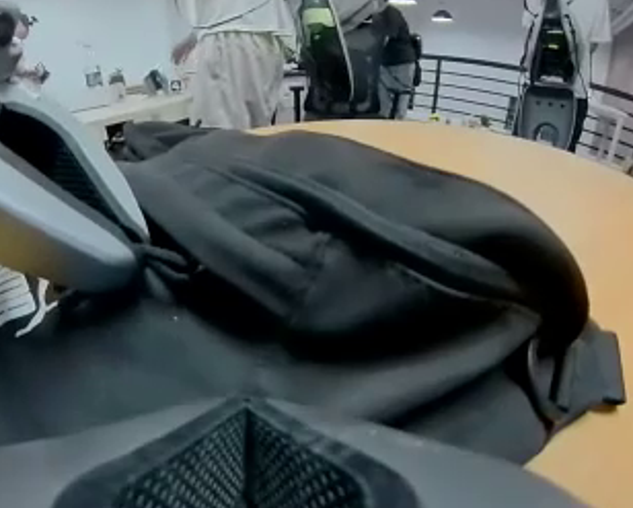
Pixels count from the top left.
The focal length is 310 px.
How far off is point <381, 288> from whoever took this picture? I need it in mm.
94 mm
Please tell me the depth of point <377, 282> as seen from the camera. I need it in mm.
94 mm
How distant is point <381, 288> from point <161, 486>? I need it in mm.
81 mm
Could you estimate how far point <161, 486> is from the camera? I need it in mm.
61 mm
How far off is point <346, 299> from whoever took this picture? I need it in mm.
95 mm
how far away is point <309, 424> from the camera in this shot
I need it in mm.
85 mm
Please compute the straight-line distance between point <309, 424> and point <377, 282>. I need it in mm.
46 mm
